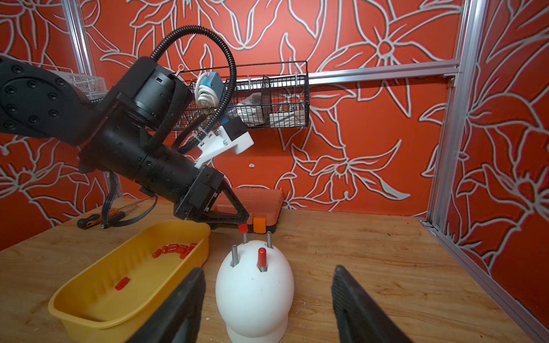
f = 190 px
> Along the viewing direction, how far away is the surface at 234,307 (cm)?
22.0 cm
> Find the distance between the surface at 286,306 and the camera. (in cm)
26.0 cm
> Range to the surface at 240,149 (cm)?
31.2 cm
